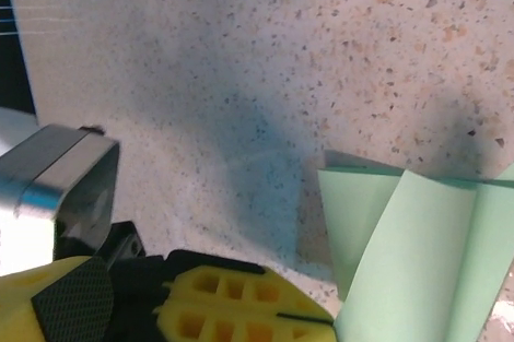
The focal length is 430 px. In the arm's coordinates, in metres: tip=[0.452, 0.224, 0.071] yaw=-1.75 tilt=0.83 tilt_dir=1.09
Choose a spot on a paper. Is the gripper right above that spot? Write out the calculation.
Paper: at (424, 246)
Where the gripper would land: (443, 203)
Gap right in the picture ≈ -0.004 m
Gap up in the picture ≈ -0.015 m
Picture right, in the arm's axes = (cos(yaw), sin(yaw)) = (cos(-1.75), sin(-1.75)) = (-0.178, -0.984)
Picture up, in the arm's axes = (-sin(yaw), cos(yaw)) = (0.984, -0.178)
Move = gap right * picture right + gap up * picture up = -0.004 * (-0.178, -0.984) + (-0.015) * (0.984, -0.178) = (-0.014, 0.007) m
Goal = tip + move = (0.452, 0.224) + (-0.014, 0.007) = (0.438, 0.231) m
Distance to move = sqrt((-0.014)^2 + 0.007^2) = 0.016 m
Lined up (within 0.02 m)? 0.016 < 0.02, so yes
